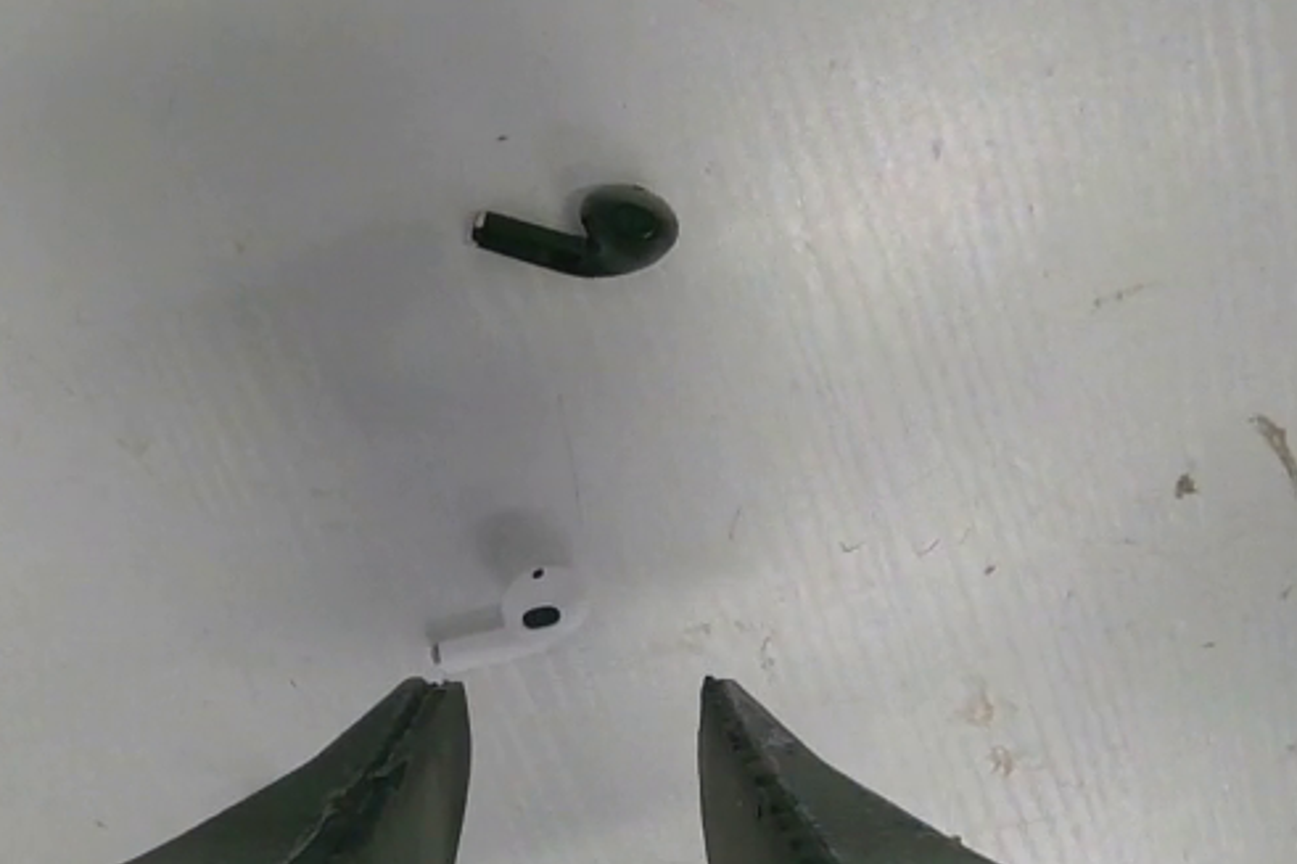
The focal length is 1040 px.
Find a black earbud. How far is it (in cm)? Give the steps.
Position in the image: (595, 233)
Edges: (503, 255), (675, 215)
Size in the image = sqrt((675 - 503)**2 + (255 - 215)**2) = 177 px
Real size ~ 2.8 cm
Distance = focal length * real size / size in the image = 1040 * 2.8 / 177 = 16.5 cm
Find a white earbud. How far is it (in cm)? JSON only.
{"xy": [516, 622], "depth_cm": 19.4}
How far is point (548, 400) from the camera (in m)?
0.179
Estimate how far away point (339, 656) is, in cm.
19.8
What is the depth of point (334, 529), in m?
0.189
